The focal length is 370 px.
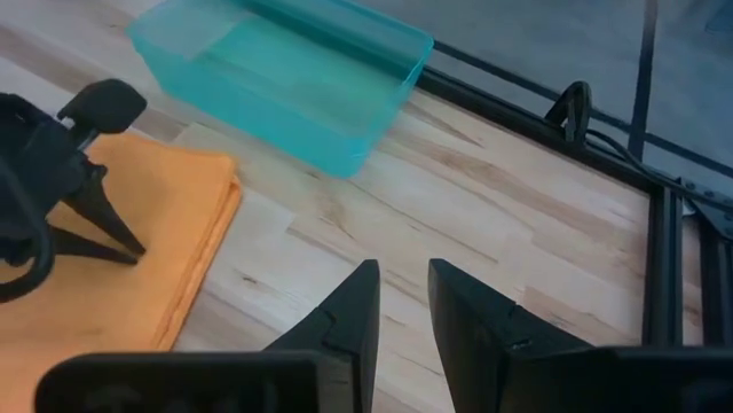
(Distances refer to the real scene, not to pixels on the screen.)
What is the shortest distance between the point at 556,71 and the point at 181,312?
88.95 inches

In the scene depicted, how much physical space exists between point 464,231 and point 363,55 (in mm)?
250

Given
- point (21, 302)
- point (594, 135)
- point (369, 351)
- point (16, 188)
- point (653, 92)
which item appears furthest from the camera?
point (653, 92)

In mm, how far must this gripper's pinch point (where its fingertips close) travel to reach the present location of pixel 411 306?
215

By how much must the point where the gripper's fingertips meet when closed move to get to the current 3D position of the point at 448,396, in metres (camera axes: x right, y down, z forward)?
(0.051, 0.123, 0.172)

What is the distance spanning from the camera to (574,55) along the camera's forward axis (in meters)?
2.133

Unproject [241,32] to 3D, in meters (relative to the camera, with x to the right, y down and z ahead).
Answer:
(-0.158, -0.221, 0.462)

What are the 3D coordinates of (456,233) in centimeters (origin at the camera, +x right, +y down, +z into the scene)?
(8.5, 2.3, 35.7)

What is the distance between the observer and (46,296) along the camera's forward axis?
0.905 ft

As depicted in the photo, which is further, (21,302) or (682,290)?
(682,290)

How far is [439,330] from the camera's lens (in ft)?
0.319

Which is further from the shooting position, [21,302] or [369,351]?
[21,302]

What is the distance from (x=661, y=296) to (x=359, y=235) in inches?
10.97

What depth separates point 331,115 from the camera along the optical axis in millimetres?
411

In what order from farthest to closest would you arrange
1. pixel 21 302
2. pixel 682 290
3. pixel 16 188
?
1. pixel 682 290
2. pixel 21 302
3. pixel 16 188

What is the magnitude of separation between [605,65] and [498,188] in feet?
7.436

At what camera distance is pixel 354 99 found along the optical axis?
1.405 ft

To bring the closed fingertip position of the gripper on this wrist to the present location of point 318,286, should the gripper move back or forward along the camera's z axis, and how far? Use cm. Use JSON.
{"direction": "forward", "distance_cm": 20.2}

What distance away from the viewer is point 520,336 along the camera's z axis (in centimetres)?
6.2

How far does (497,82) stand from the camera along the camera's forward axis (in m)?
1.899

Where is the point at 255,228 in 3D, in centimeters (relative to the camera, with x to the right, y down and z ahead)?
(-9.9, 1.7, 33.0)

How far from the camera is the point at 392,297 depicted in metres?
0.315

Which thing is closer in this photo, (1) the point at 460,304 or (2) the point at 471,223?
(1) the point at 460,304

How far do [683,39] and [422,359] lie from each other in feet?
10.326

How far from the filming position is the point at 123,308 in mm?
279

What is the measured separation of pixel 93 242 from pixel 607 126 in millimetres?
2152

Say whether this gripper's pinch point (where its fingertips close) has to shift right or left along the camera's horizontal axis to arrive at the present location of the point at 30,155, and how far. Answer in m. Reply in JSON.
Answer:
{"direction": "left", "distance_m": 0.185}
